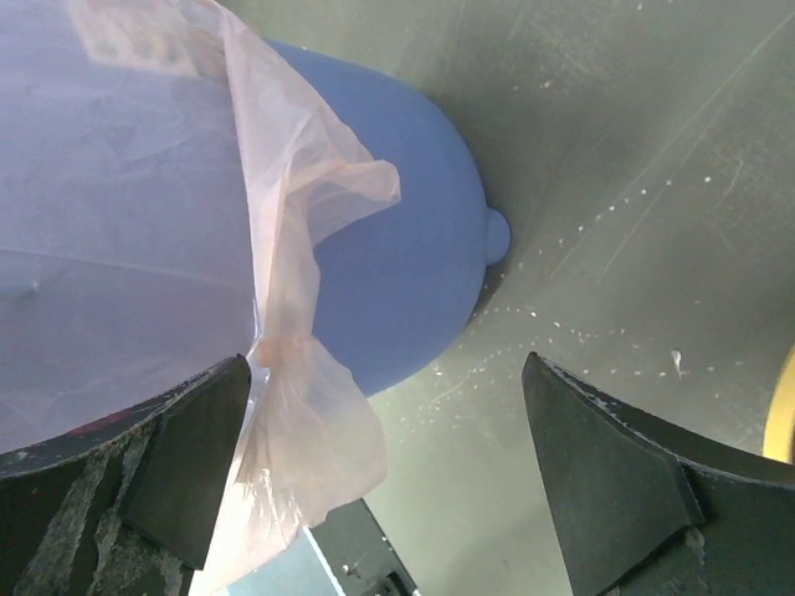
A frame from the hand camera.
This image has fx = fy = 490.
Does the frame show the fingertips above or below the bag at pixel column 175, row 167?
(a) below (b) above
a
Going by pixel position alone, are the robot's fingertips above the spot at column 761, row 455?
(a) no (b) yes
b
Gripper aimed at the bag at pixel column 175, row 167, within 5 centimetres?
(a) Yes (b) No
b
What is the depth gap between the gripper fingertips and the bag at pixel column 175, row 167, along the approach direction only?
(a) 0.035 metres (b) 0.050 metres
b
